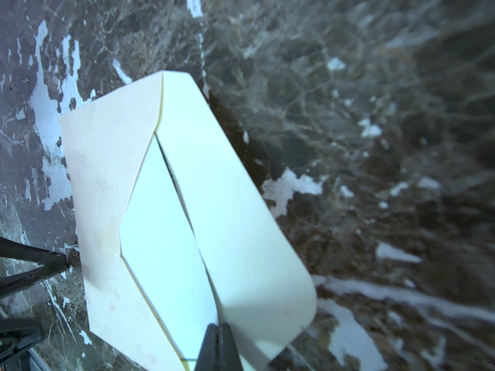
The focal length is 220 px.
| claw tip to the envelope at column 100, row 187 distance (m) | 0.102 |
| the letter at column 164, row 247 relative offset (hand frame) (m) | left: 0.026, then up: 0.013, then forward: 0.029 |
